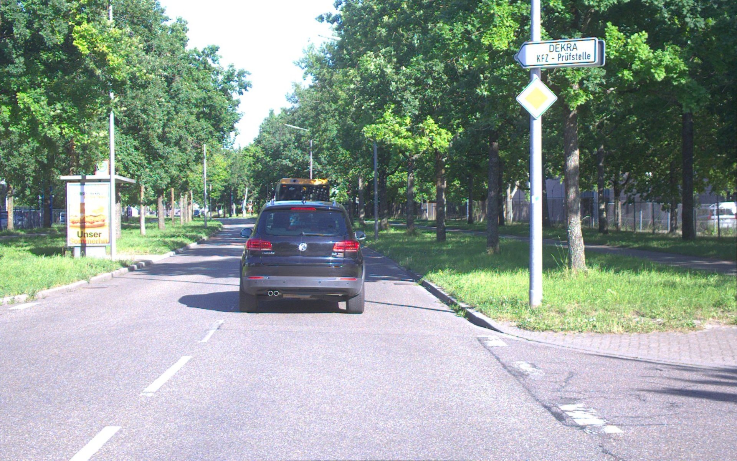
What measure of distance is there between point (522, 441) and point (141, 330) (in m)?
8.86

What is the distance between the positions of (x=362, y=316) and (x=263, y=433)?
9668 millimetres

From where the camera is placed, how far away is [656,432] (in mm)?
9156

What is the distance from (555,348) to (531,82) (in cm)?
808

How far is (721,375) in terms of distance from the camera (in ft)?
41.2

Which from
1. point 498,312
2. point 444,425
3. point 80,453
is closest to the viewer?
point 80,453

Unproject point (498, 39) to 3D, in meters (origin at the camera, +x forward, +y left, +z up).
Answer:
(21.98, -2.21, 3.09)

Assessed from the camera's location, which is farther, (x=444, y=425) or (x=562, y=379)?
(x=562, y=379)

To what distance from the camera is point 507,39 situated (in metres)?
21.7

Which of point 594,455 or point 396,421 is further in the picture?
point 396,421

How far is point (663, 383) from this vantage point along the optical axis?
11891 mm

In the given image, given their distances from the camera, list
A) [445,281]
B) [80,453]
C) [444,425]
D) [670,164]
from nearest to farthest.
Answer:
[80,453] < [444,425] < [445,281] < [670,164]

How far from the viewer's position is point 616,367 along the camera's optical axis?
13095mm

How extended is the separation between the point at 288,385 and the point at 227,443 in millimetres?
2899

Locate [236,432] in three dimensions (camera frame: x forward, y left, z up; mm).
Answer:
(9051, 894, -1414)

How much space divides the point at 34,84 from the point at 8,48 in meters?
0.98

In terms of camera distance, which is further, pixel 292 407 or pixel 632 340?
pixel 632 340

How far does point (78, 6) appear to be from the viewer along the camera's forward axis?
89.8 feet

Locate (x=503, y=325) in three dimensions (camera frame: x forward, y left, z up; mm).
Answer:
(17463, -1830, -1320)

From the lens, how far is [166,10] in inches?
1791

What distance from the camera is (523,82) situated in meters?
22.5

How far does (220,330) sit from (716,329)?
619 cm

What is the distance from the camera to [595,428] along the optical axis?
939 cm
